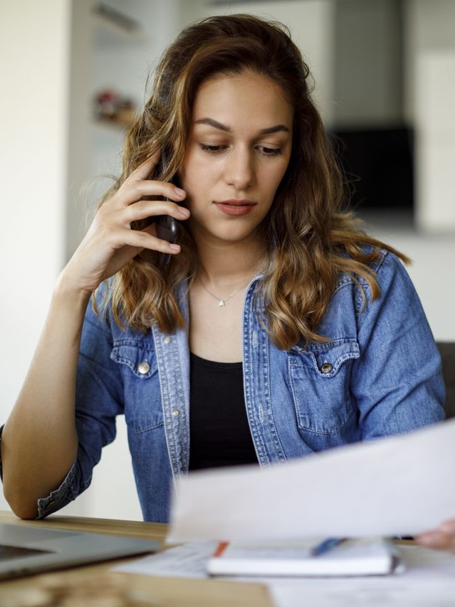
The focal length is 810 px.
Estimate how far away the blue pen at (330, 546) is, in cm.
80.0
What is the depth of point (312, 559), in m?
0.761
